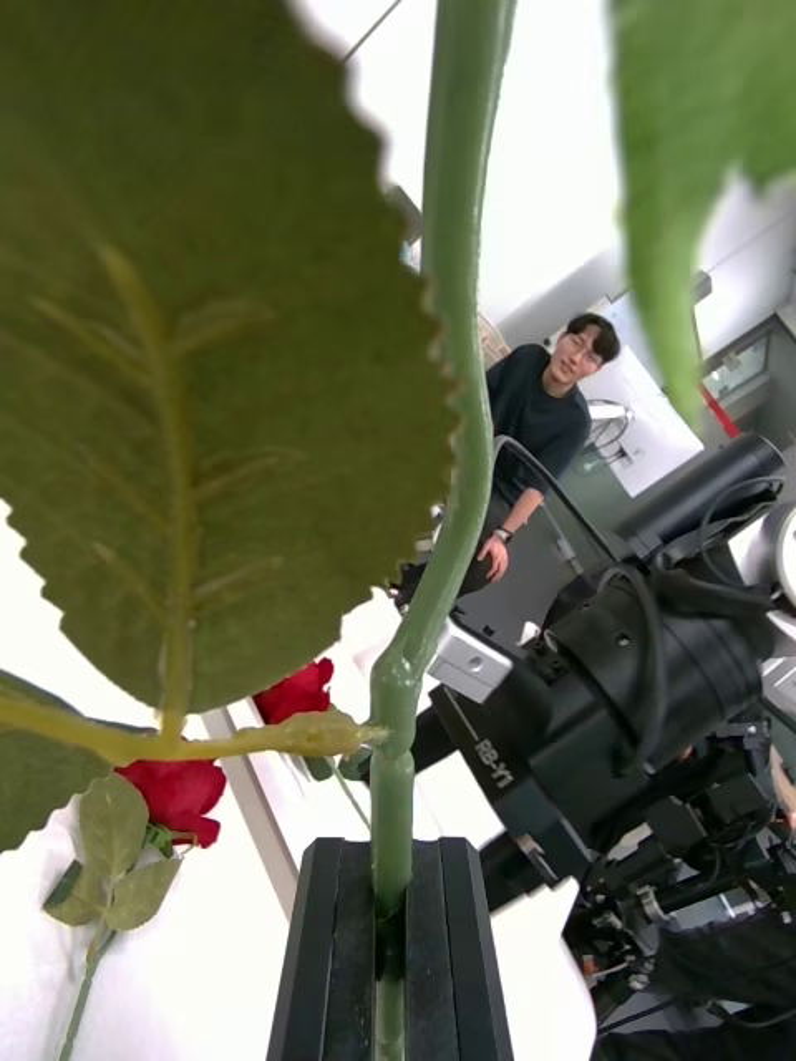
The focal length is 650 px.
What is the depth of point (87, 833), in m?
0.43
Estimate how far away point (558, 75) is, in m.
2.31
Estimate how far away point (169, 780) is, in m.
0.45
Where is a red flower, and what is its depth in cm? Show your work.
Location: (310, 687)
Edge pixels: (261, 715), (331, 680)
Span in the image = √((331 − 261)² + (715 − 680)²) = 78 px
Actual span ≈ 7.2 cm
Distance from the camera = focal length × actual span ÷ span in the image = 650 × 7.2 ÷ 78 = 60.0 cm
